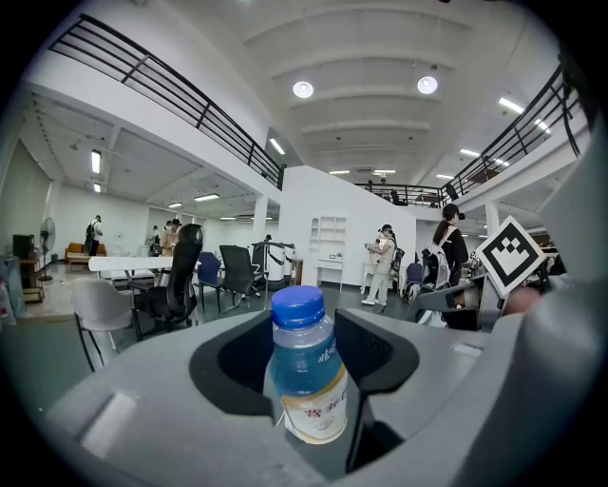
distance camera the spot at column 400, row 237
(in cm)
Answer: 339.8 centimetres.
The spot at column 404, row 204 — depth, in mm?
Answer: 4986 millimetres.
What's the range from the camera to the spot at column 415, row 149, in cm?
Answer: 529.0 centimetres.
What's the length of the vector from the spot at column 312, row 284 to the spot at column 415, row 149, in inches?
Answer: 311.3 inches.
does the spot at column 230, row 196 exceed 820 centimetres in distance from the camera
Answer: Nope.
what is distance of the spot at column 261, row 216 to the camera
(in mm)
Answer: 3804 millimetres.
